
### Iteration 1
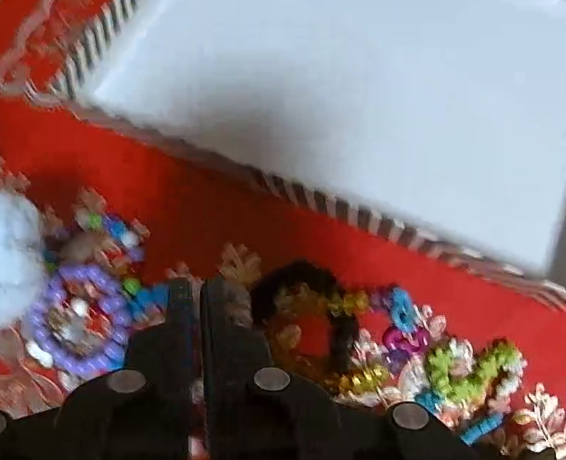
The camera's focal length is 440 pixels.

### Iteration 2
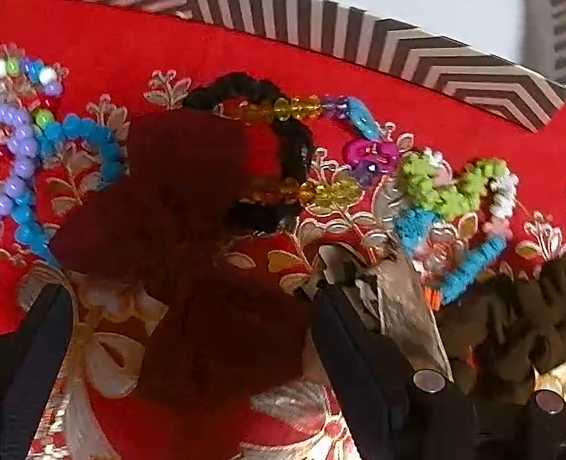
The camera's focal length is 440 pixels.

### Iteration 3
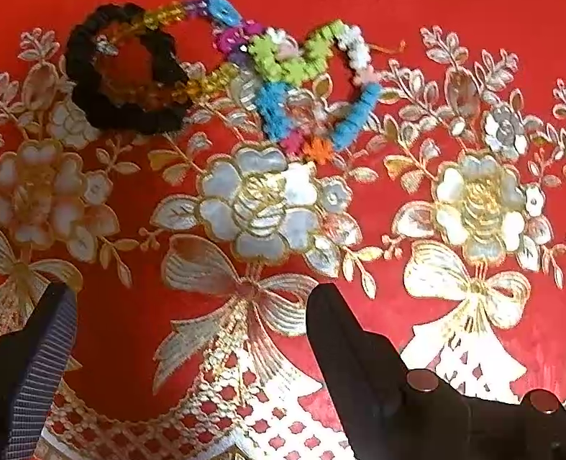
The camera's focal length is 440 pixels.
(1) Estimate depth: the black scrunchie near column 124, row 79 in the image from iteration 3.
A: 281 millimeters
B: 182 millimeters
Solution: B
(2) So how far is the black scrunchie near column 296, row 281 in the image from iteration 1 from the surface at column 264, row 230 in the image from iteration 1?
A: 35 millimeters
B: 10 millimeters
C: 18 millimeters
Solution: A
